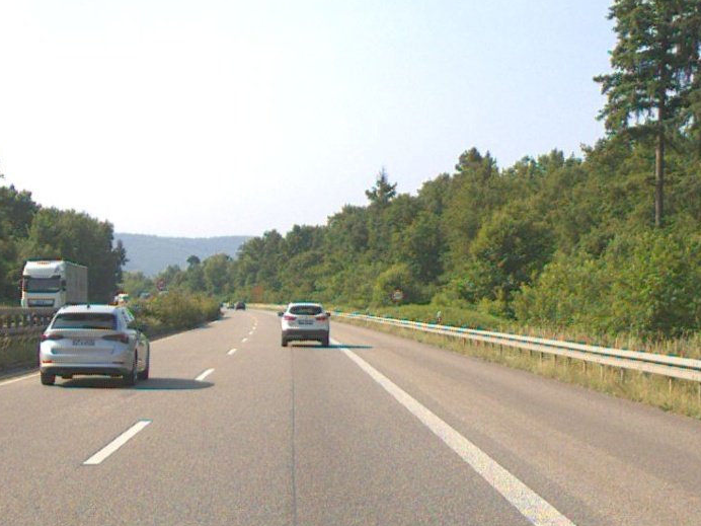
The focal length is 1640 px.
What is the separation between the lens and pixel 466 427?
849 inches

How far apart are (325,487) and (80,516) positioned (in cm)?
270

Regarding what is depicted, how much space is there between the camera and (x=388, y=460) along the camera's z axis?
54.8ft

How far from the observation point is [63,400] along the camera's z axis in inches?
1038

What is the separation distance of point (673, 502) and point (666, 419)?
408 inches

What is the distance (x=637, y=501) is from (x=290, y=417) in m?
10.3

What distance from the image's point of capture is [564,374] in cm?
3534

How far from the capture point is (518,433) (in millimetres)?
20435

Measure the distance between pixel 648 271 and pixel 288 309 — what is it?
13.5 metres

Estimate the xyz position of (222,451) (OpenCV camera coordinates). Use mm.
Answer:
(-1375, 1925, 17462)

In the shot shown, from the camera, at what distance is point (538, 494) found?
13.8 m

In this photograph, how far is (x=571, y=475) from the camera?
607 inches

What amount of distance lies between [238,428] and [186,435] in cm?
130

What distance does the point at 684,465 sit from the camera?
16529 millimetres

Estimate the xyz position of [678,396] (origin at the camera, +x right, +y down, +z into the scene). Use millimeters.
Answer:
(5184, 2015, 25814)

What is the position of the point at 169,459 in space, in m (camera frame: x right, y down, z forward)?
(-1.85, 1.91, 16.62)

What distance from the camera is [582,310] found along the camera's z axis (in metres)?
66.4

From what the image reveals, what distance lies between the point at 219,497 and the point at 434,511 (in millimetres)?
1894
